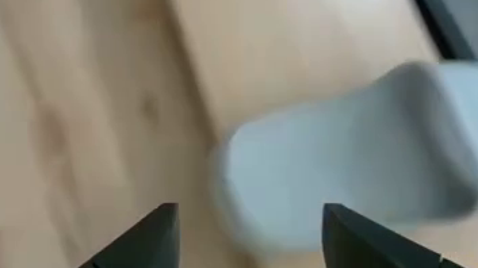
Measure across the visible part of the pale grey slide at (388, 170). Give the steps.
Real span ≈ 9.2 cm
Edges: (360, 89), (409, 227)
Apparent span = √((409 − 360)² + (227 − 89)²) = 146 px
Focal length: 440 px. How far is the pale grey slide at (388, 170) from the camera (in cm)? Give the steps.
Depth = focal length × real span / apparent span = 440 × 9.2 / 146 = 27.7 cm
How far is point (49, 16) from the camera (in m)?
0.319
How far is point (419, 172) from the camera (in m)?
0.278
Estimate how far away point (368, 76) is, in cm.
32.8
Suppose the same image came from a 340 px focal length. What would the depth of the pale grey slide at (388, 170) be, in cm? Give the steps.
Depth = focal length × real span / apparent span = 340 × 9.2 / 146 = 21.4 cm
